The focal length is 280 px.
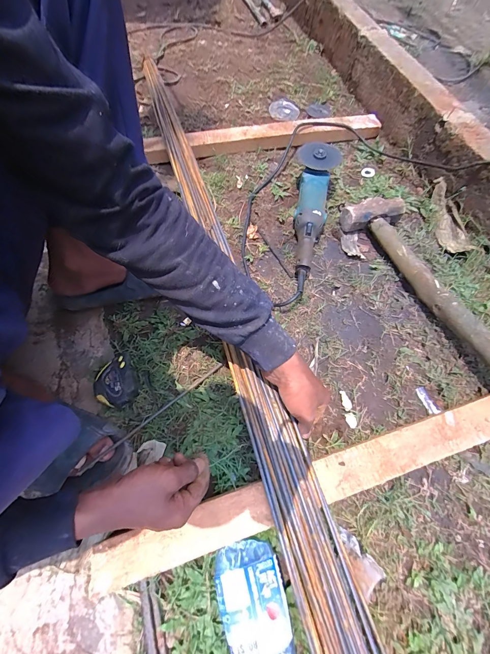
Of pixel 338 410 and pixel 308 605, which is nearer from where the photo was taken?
pixel 308 605

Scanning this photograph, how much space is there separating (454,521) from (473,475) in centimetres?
7.4

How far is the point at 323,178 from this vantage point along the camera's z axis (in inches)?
24.38

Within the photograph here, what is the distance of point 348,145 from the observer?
76.3cm

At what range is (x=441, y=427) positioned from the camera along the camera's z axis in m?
0.42

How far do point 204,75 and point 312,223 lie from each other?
75.3cm

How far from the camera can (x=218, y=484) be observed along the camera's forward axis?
41.3 cm

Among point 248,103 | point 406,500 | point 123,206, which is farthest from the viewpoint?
point 248,103

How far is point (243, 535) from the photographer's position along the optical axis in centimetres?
36.3

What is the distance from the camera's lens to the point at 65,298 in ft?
1.74

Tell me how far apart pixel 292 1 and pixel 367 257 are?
1165mm

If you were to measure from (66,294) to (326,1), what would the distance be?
1.18 meters

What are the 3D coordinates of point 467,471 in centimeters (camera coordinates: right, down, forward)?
(33.3, 21.6, 42.6)

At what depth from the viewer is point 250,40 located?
1.01 metres

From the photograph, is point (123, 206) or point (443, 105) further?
point (443, 105)

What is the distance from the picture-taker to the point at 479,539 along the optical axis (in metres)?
0.39

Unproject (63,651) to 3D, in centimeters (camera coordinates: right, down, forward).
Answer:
(-21.8, 39.1, 34.3)

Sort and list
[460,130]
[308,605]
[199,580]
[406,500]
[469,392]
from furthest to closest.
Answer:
[460,130], [469,392], [406,500], [199,580], [308,605]

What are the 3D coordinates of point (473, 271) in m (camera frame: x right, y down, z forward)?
(0.469, -0.114, 0.583)

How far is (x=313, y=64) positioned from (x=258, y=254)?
2.663ft

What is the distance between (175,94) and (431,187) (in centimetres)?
77.4

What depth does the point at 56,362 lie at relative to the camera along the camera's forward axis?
495 mm

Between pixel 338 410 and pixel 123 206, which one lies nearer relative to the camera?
pixel 123 206
